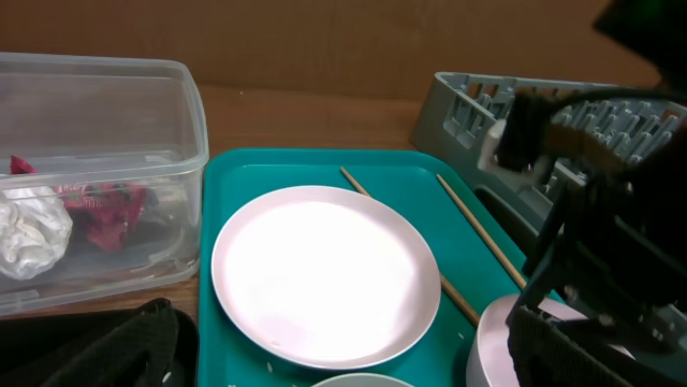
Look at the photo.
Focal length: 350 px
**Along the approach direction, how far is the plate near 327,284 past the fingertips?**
I'd say 6.0 inches.

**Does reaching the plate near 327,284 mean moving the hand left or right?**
The answer is left.

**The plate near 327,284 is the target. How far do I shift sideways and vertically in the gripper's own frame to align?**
Move the gripper 0.5 inches to the left and 4.7 inches down.

